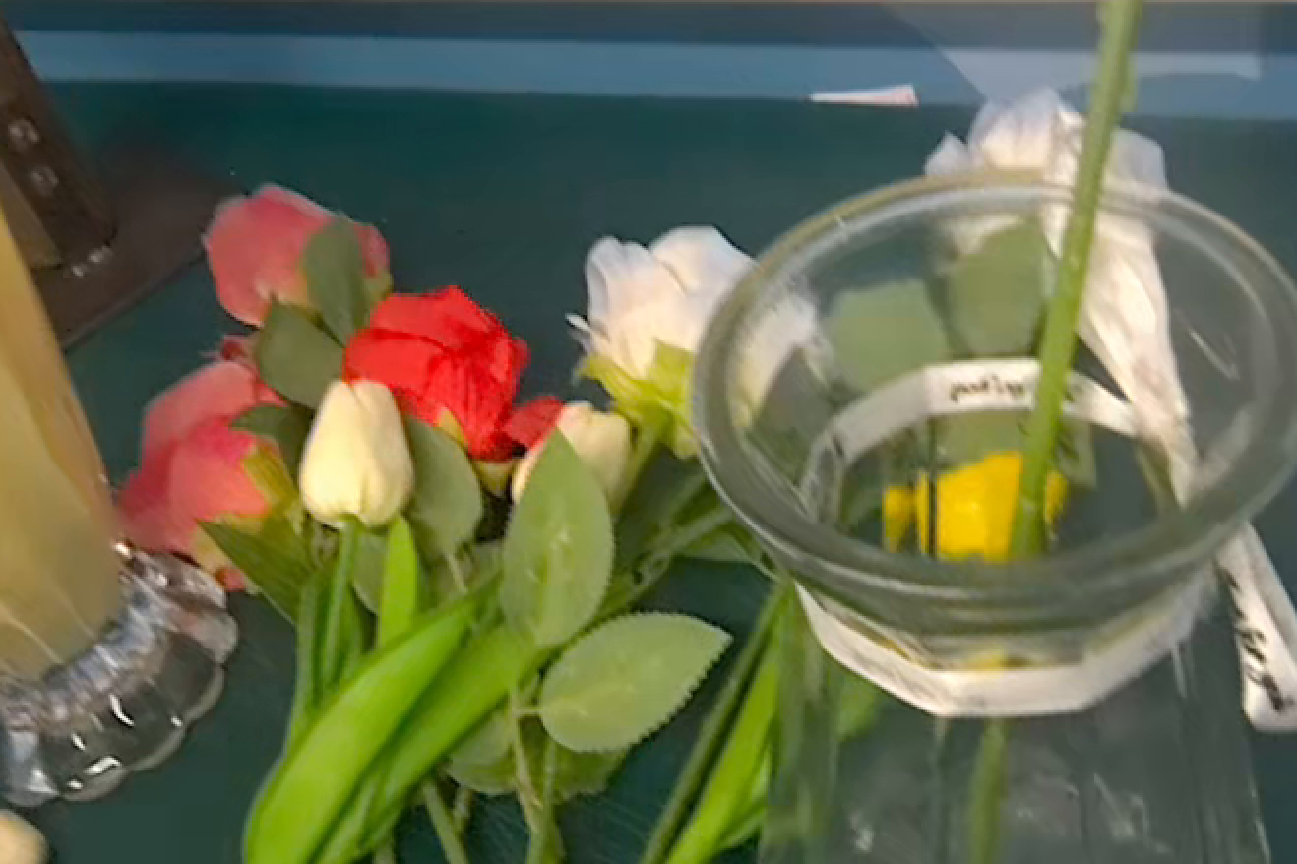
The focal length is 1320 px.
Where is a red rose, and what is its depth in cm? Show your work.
Position in the image: (439, 349)
Edge pixels: (373, 315), (512, 401)
Span in the image = sqrt((512 - 373)^2 + (401 - 315)^2) = 163 px
Physical span ≈ 5.5 cm
Depth = focal length * physical span / span in the image = 1320 * 5.5 / 163 = 44.5 cm
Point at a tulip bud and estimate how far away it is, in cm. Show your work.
Position in the image: (361, 473)
Edge pixels: (351, 524), (365, 381)
Span in the image = sqrt((365 - 351)^2 + (524 - 381)^2) = 144 px
Physical span ≈ 4.5 cm
Depth = focal length * physical span / span in the image = 1320 * 4.5 / 144 = 41.2 cm
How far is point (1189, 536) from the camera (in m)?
0.18
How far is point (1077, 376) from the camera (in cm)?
24.5
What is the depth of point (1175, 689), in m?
0.21
